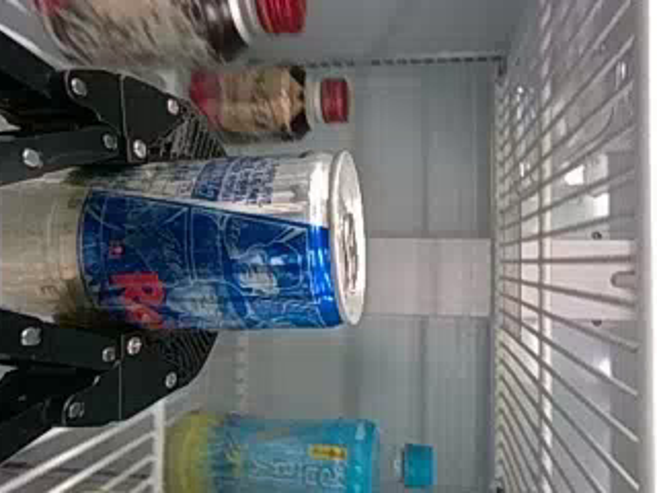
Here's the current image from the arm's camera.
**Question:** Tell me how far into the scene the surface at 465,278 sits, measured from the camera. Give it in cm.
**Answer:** 46.6 cm.

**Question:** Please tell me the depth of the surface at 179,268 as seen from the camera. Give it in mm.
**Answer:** 132 mm.

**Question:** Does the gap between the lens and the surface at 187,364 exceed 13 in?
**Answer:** No.

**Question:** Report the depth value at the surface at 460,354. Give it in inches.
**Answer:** 19.1 in.

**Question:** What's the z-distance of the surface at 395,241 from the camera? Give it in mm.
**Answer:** 484 mm.

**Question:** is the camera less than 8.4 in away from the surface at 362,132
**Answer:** No.

